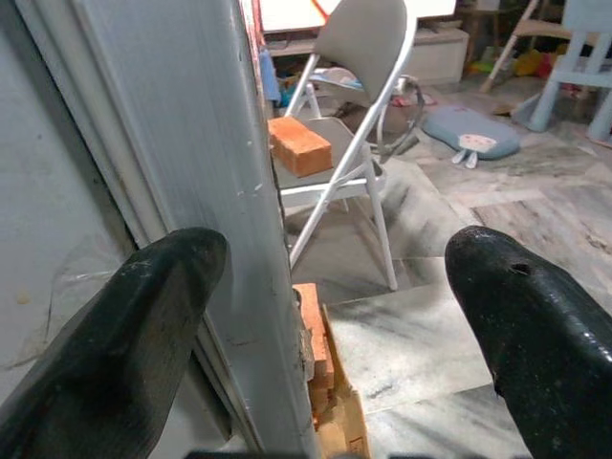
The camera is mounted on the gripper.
In camera coordinates, the grey metal fridge door located at 206,191 has a depth of 100 mm.
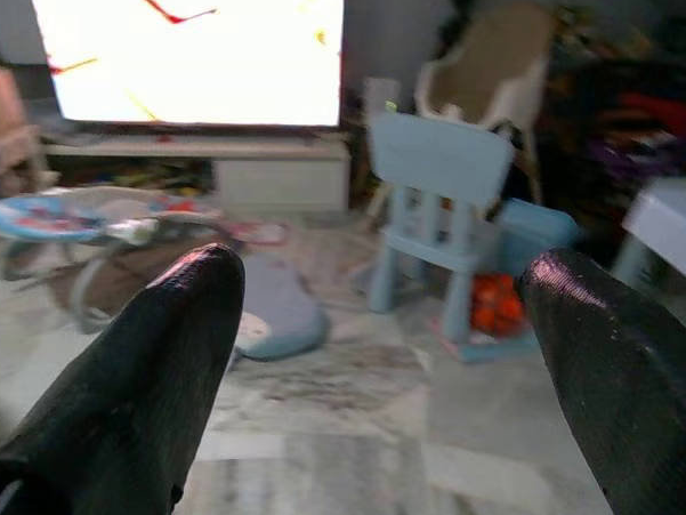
In camera coordinates, the surface at 430,362 has a depth of 1271 mm.
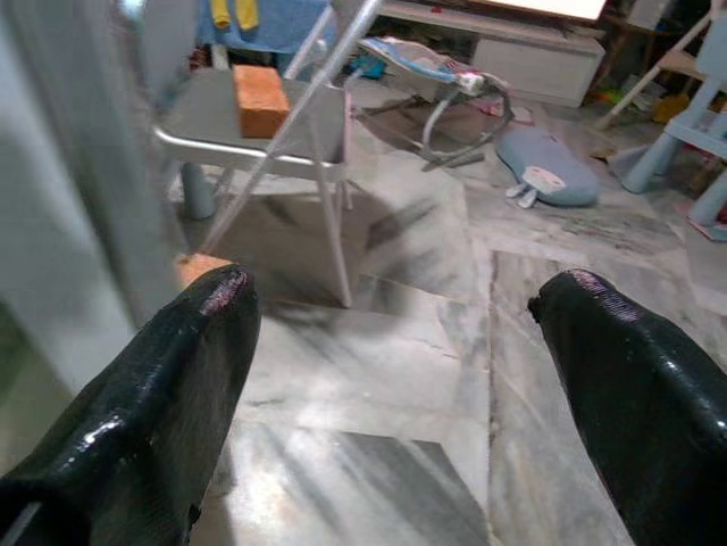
In camera coordinates, the small grey tabletop located at 205,107 has a depth of 940 mm.
